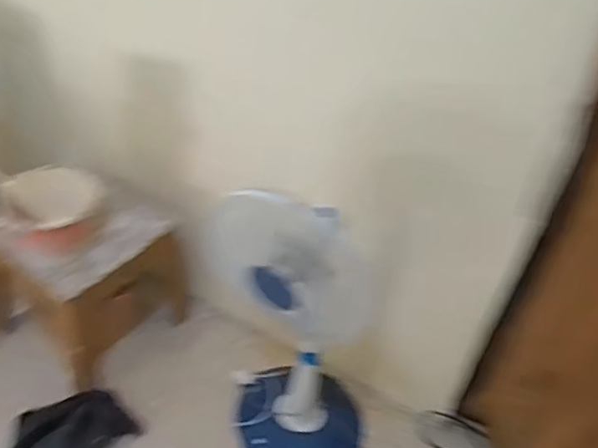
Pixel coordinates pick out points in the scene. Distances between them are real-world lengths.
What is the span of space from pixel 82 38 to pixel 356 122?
2.915 ft

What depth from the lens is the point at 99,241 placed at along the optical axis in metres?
1.770

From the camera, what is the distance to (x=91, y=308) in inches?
68.46

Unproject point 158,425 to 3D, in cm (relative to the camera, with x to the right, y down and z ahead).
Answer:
(-44.6, 63.1, 178.9)

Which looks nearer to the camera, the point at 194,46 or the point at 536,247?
the point at 536,247

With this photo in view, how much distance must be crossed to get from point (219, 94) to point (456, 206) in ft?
2.467

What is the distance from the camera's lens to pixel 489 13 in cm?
124.9

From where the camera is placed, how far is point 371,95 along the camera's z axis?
1.495m

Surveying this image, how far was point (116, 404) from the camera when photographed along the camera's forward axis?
5.595ft

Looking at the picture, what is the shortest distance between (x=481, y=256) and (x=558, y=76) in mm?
430

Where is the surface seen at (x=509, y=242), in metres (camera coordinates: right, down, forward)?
(0.461, 0.039, 1.379)

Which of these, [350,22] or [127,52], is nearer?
[350,22]

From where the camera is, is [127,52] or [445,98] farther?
[127,52]

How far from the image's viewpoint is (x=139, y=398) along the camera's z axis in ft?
6.020

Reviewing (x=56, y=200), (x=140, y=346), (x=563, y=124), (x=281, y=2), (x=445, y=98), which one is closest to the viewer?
(x=563, y=124)

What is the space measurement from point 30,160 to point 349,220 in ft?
3.811

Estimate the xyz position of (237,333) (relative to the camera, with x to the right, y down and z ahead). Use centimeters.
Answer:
(-22.6, 38.3, 204.0)

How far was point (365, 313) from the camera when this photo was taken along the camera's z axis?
1.612 meters

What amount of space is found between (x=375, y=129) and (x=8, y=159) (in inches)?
52.10

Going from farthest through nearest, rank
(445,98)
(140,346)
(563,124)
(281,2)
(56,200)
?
1. (140,346)
2. (56,200)
3. (281,2)
4. (445,98)
5. (563,124)

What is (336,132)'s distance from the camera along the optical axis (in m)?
1.582

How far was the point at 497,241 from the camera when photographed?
1380mm

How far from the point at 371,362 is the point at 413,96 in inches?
28.87
